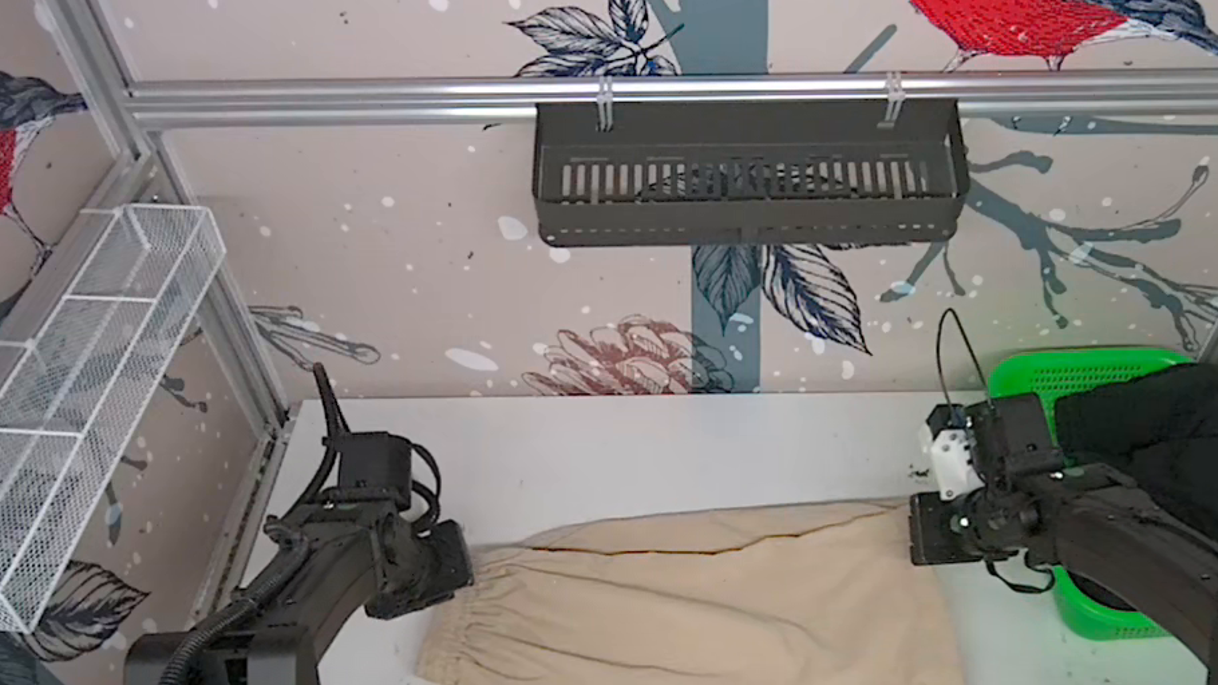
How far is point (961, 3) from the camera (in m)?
0.909
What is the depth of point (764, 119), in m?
0.938
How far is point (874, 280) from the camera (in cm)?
114.8
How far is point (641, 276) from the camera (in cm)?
113.4
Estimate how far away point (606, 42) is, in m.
0.932
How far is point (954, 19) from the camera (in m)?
0.922
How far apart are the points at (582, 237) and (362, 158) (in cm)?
27.4
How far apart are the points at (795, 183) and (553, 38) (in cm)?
29.7
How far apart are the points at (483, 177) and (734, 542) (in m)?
0.468
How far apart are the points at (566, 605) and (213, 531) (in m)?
0.486
